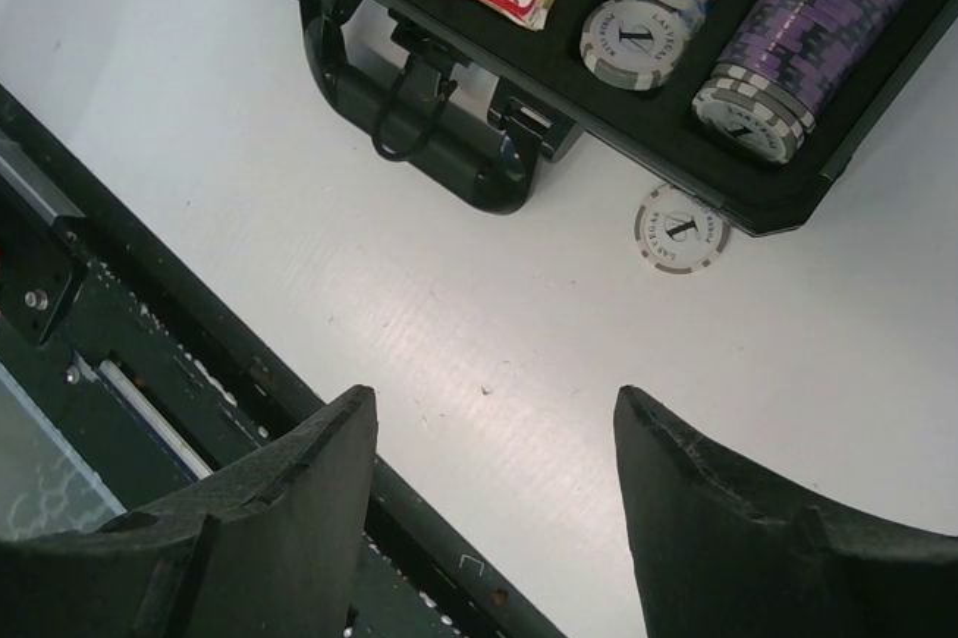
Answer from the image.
How far am I from the handle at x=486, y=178, measured at the fingertips? Answer in a sentence.

The distance separating the handle from the fingertips is 0.155 meters.

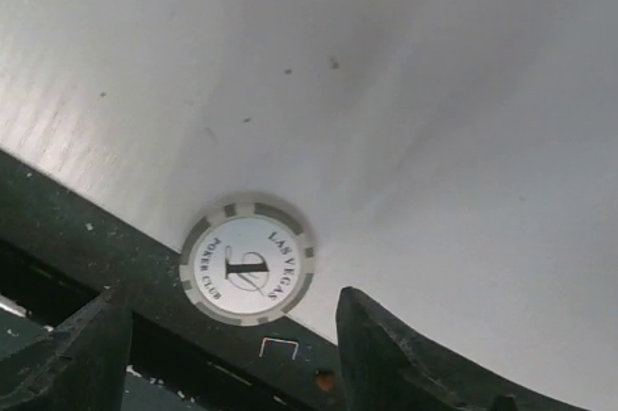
How far am I from the round white chip, measured at the fingertips? Answer in a sentence.

The distance separating the round white chip from the fingertips is 0.023 meters.

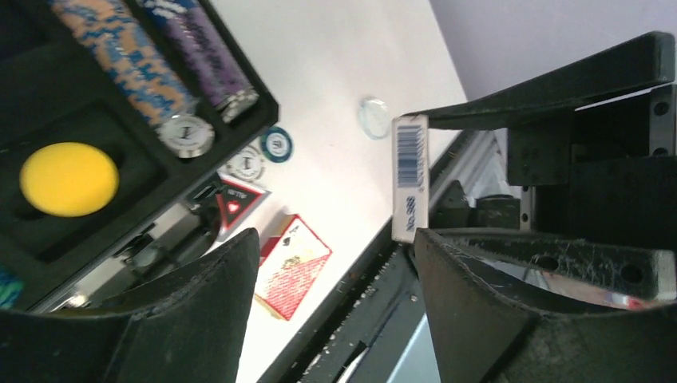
How far am I from the round yellow button, measured at the fingertips? Answer in a sentence.

The distance separating the round yellow button from the fingertips is 0.194 meters.

